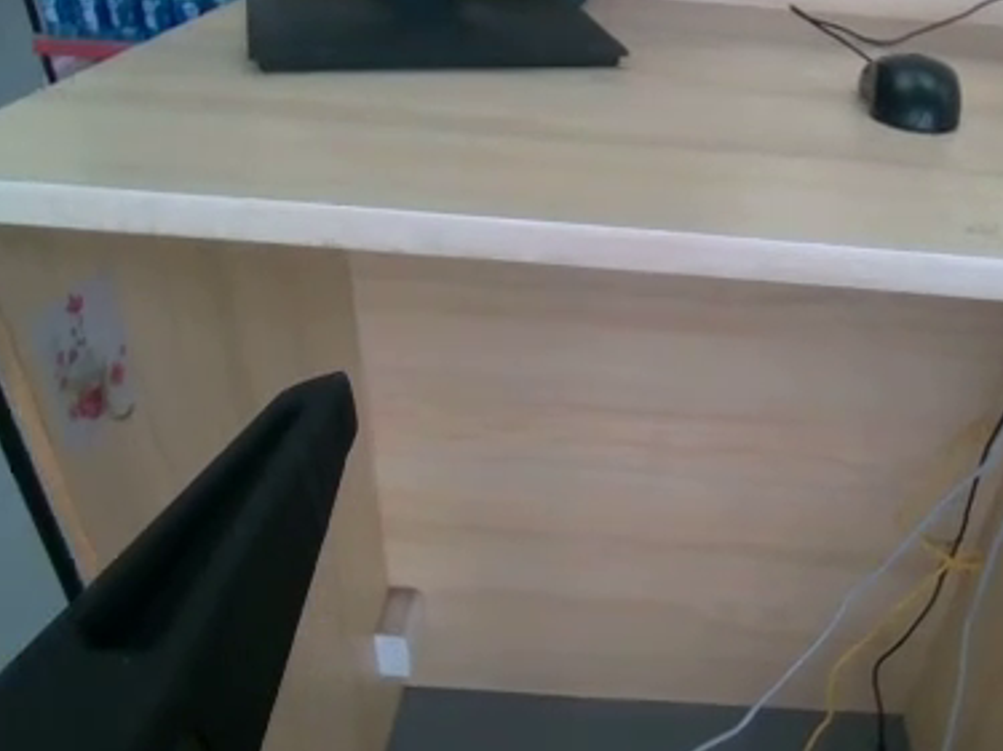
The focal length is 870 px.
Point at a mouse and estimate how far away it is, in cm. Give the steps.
Position in the image: (908, 84)
Opposite edges: (859, 93), (958, 93)
Apparent size = 958 − 859 = 99 px
Physical size ≈ 5.4 cm
Depth = focal length × physical size / apparent size = 870 × 5.4 / 99 = 47.5 cm
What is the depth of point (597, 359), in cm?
89.3
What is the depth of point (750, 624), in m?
1.138
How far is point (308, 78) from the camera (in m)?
0.475
